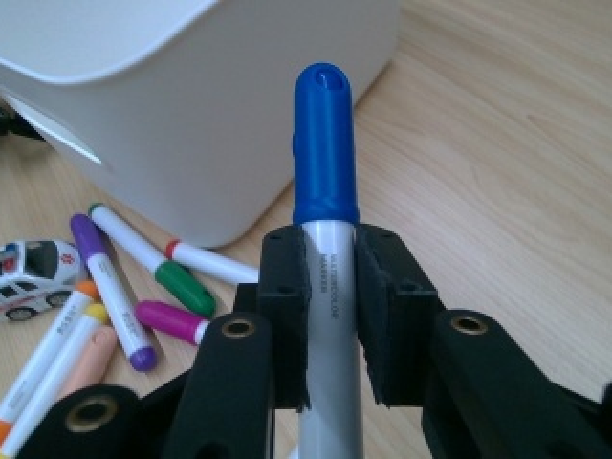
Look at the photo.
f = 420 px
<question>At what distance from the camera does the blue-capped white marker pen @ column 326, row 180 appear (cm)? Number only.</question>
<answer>10</answer>
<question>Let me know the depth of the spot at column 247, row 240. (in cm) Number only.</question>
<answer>28</answer>
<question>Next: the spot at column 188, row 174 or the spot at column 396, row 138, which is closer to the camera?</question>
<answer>spot at column 188, row 174</answer>
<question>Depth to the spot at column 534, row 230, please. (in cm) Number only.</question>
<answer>25</answer>
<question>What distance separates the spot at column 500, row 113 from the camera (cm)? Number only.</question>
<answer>30</answer>
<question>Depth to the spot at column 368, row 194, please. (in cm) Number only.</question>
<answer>28</answer>
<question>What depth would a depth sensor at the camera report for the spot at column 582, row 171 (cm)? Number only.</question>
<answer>27</answer>
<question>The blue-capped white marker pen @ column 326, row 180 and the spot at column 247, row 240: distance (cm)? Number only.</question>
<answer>19</answer>
